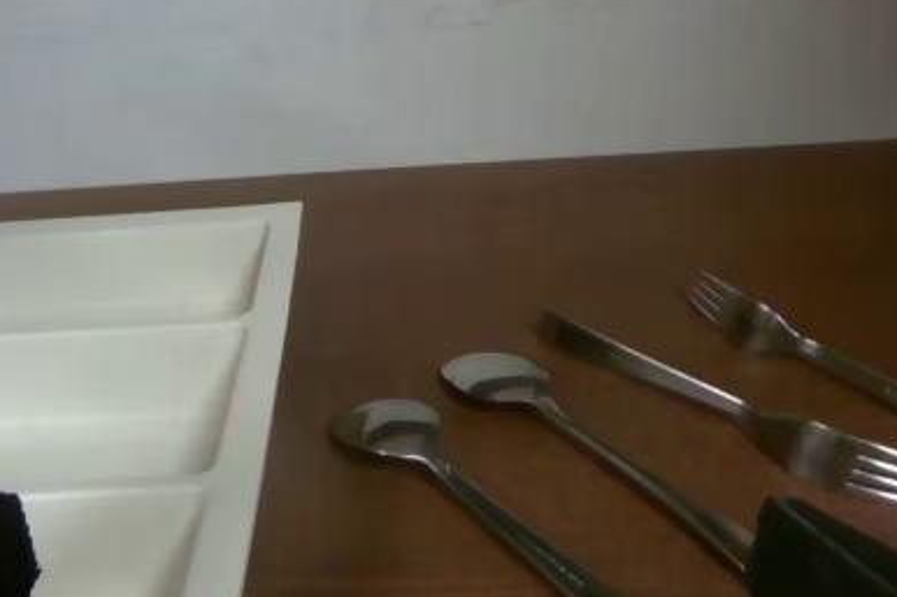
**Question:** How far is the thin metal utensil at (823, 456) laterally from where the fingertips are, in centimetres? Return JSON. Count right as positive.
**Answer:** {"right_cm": 18.8}

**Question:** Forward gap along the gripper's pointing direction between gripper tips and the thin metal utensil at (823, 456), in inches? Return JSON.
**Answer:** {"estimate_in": 7.3}

